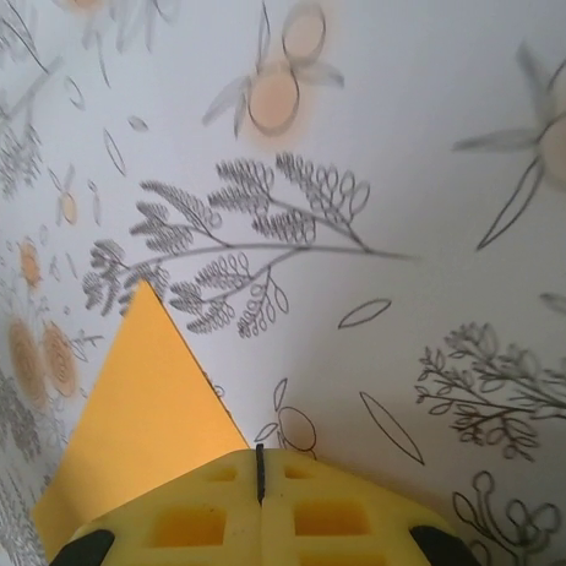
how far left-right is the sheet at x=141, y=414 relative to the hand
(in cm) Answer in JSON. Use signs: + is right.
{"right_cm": -3.4}
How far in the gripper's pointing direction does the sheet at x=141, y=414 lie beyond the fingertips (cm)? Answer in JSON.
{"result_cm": 4.1}
